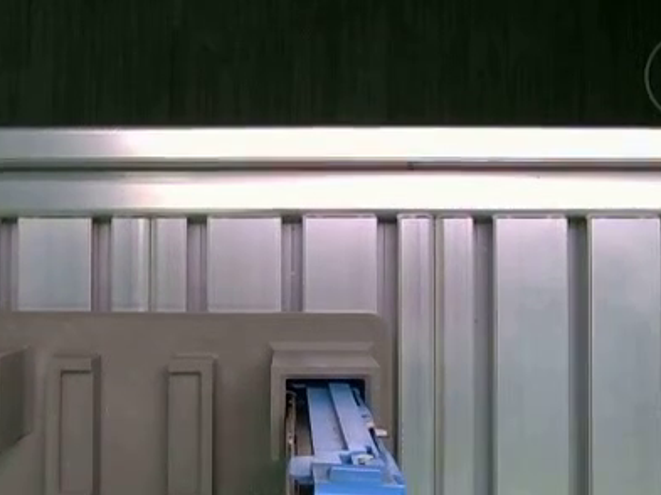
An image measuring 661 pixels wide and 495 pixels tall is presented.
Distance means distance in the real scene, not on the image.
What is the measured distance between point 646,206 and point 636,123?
92.1 cm

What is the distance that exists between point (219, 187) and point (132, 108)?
0.859 meters

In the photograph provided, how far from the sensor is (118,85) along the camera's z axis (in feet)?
3.489

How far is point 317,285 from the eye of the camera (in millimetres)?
277

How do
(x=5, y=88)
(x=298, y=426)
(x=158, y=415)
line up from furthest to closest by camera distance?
(x=5, y=88) → (x=158, y=415) → (x=298, y=426)

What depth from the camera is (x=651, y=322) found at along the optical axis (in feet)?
0.934

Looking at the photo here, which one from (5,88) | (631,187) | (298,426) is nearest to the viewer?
(298,426)

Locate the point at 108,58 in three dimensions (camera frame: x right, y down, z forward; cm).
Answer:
(-36.3, -30.9, 106.4)

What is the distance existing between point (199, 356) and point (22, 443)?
0.081 m

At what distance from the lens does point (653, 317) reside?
11.21 inches

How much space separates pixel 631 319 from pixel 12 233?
0.262 m

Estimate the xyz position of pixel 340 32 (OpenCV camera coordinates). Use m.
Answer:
(0.016, -0.350, 1.080)

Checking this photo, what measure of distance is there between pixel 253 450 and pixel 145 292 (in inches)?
3.07

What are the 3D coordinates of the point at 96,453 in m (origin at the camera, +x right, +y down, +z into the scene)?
(-0.093, 0.081, 0.259)

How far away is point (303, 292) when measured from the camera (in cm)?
27.7

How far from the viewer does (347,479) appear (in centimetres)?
13.5

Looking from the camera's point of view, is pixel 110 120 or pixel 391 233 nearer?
pixel 391 233

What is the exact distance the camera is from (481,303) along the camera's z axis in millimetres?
282

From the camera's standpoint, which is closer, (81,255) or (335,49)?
(81,255)

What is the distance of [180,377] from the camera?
10.18 inches

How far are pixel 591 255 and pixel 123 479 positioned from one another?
213mm

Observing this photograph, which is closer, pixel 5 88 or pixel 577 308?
pixel 577 308

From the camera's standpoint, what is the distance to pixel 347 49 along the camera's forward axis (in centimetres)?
108.0
